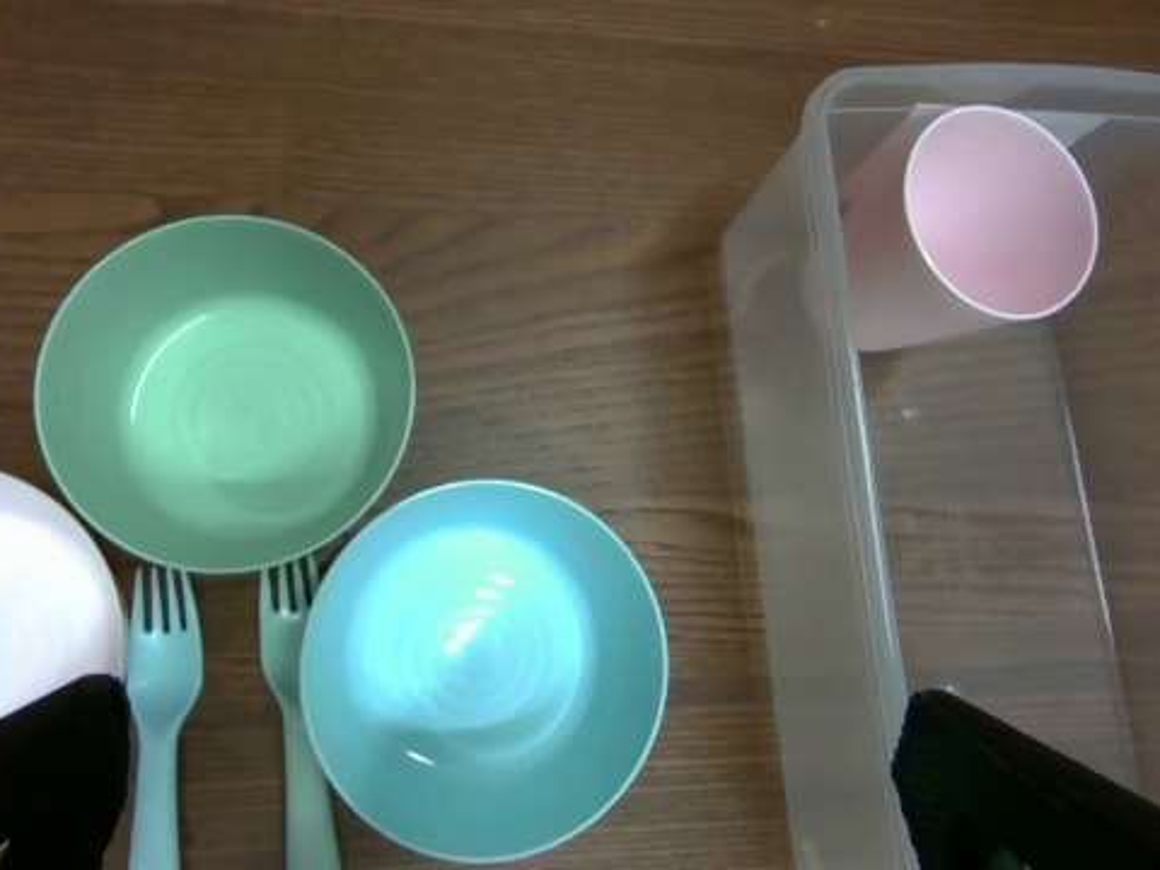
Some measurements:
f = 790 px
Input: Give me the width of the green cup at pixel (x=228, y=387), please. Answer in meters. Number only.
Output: 0.120
